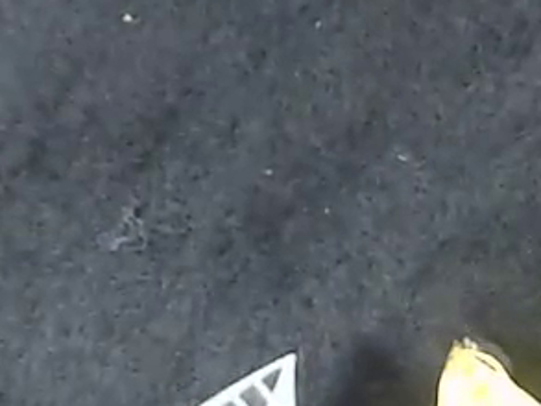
[request] What's the depth of the spot at <272, 399> in this frame? A rough figure will do. Tell me briefly.
[reply] The distance between the lens and the spot at <272, 399> is 112 mm.
[request] Please tell me the depth of the spot at <384, 85> as seen from the camera. A rough figure will do. Tell me briefly.
[reply] The camera is separated from the spot at <384, 85> by 132 mm.
[request] Distance from camera to the spot at <69, 48>: does it exceed 60 mm?
[reply] yep
[request] What depth would a depth sensor at the camera report for the spot at <237, 10>? A rough figure will do. Tell me briefly.
[reply] From the lens, the spot at <237, 10> is about 137 mm away.
